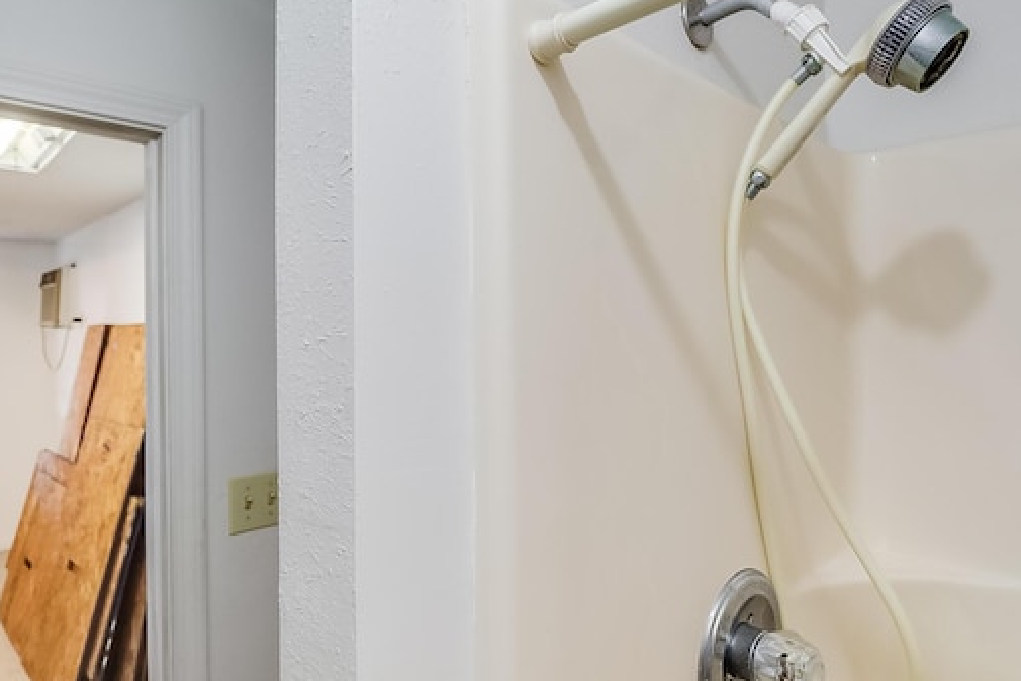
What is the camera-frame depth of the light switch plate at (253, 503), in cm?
126.6
